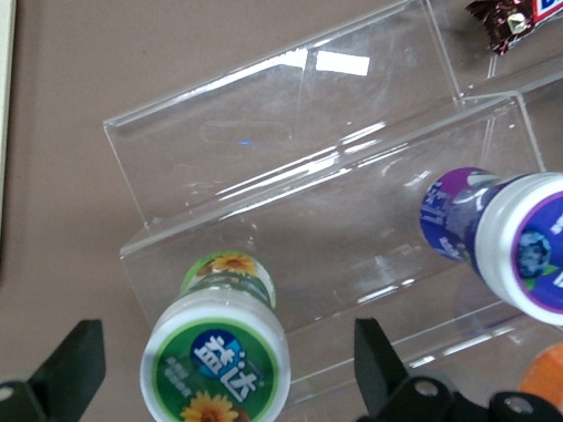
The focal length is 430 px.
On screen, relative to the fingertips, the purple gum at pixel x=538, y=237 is higher.
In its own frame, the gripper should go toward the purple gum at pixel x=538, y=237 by 10.8 cm right and 3.2 cm up.
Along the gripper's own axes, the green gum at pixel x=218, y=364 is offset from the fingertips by 0.5 cm left, 1.3 cm down and 0.5 cm back.
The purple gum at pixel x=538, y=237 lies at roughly 15.0 cm from the camera.
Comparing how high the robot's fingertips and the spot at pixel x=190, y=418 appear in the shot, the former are higher.
